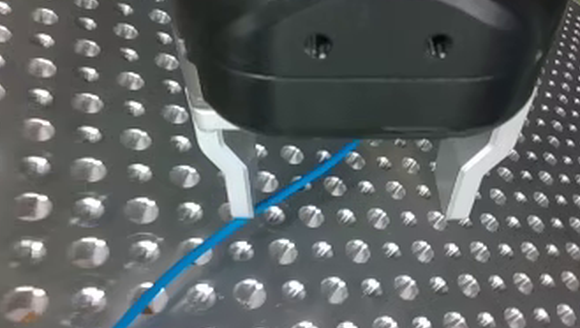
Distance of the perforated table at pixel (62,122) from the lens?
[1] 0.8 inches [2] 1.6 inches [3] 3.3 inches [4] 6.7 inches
4
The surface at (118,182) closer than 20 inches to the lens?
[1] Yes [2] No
1
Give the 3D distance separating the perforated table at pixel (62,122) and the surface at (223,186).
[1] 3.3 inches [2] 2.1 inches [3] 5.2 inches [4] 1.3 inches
2
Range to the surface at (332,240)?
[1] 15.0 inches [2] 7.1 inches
2
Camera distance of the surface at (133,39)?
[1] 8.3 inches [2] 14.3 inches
1
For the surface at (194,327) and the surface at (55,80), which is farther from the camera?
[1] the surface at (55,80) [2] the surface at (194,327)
1
